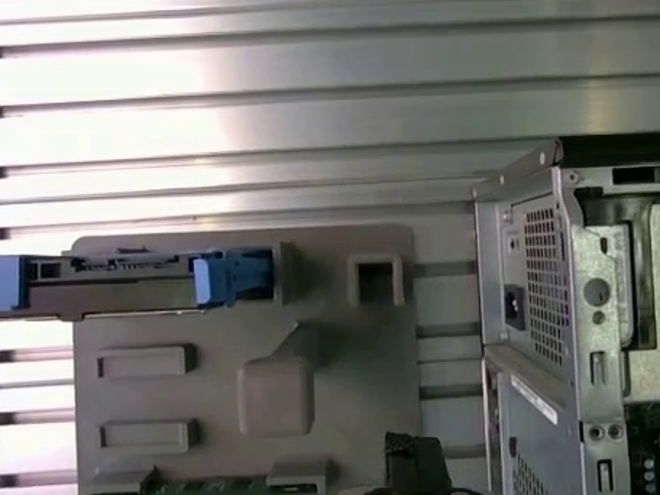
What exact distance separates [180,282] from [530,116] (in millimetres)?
258

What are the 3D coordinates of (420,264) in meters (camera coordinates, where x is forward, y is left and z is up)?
(0.371, -0.059, -0.011)

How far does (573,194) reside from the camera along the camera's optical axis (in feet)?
0.657

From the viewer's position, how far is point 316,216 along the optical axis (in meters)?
0.375

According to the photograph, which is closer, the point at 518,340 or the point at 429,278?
the point at 518,340

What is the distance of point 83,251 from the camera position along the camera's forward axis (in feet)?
1.239

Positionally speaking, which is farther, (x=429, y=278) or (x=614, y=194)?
(x=429, y=278)

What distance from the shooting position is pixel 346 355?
0.367m

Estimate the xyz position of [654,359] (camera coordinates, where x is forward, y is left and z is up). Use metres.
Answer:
(0.207, -0.123, -0.043)

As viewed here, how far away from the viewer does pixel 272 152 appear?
0.378 m

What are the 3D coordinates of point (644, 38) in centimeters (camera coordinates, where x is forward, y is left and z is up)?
(36.2, -21.1, 14.1)

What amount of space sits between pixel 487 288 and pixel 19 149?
31.7 cm

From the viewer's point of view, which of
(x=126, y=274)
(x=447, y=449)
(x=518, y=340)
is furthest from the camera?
(x=447, y=449)

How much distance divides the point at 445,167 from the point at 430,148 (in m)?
0.016

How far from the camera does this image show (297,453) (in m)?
0.367

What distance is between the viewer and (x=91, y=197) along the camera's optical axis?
386 mm

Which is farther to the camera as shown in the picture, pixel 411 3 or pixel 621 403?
pixel 411 3

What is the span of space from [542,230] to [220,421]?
23.0 centimetres

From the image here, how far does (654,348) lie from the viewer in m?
0.206

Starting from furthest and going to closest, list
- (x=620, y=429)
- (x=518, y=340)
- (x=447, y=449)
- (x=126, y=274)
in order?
(x=447, y=449) → (x=518, y=340) → (x=126, y=274) → (x=620, y=429)

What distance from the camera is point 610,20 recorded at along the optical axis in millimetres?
364

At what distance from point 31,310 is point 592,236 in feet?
0.688

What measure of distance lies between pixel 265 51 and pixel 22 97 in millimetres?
163
